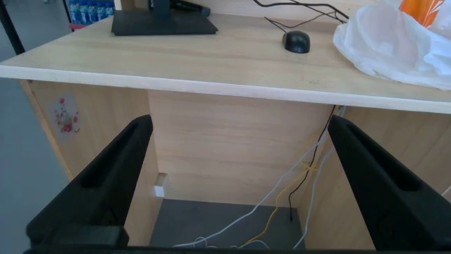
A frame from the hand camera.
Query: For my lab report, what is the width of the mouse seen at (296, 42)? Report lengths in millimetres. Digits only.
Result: 52
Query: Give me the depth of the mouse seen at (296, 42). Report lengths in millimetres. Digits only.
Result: 452
